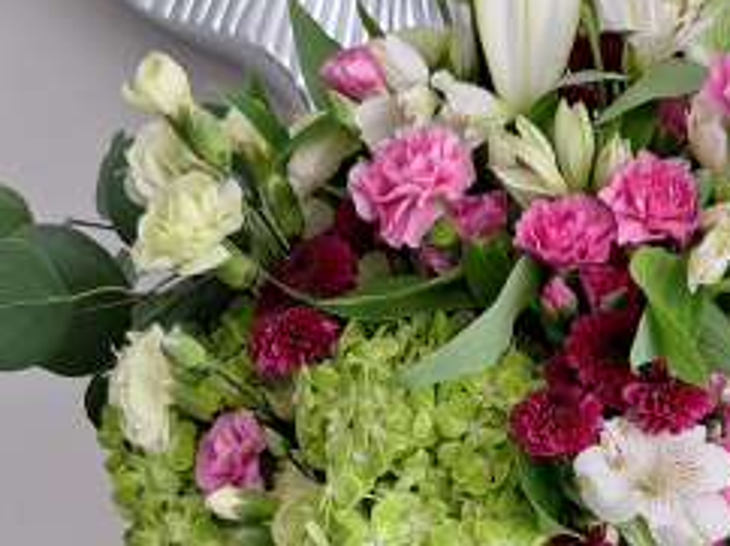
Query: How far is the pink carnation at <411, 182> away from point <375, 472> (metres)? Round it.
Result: 0.11 metres
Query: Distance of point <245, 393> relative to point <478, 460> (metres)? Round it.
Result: 0.12 metres
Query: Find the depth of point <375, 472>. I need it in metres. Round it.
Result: 0.83 metres
